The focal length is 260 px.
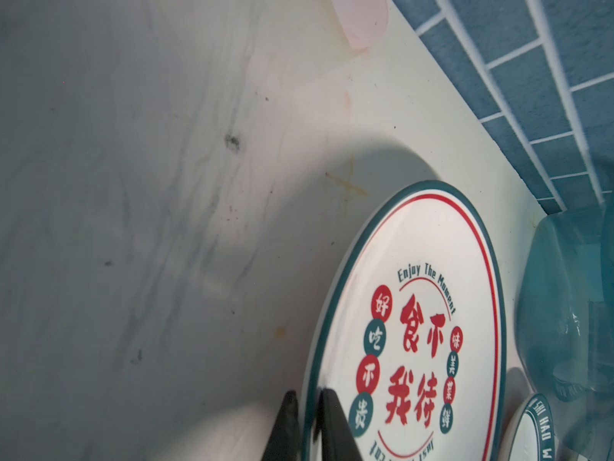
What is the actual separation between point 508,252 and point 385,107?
219 millimetres

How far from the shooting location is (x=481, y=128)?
24.0 centimetres

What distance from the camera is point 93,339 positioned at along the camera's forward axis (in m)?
0.071

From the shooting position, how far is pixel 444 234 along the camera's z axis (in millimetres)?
172

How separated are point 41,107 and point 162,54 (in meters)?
0.037

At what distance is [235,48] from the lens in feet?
0.343

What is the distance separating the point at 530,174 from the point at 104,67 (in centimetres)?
44.2

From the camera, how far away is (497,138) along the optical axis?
29.8 cm

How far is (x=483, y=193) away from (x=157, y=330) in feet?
0.888

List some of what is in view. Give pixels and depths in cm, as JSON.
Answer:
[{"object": "Moment plate", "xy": [408, 319], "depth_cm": 14.9}]

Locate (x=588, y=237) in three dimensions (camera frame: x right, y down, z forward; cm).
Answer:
(29.7, 0.7, 27.1)

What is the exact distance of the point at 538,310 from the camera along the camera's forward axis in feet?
0.876

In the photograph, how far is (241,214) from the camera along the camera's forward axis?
100mm

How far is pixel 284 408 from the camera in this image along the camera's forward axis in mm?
78

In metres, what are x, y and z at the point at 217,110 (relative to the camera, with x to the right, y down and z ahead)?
(-0.033, -0.040, 0.098)

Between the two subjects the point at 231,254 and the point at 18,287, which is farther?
the point at 231,254

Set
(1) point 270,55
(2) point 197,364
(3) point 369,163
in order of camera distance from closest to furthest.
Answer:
1. (2) point 197,364
2. (1) point 270,55
3. (3) point 369,163

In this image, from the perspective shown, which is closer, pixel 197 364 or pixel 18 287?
pixel 18 287
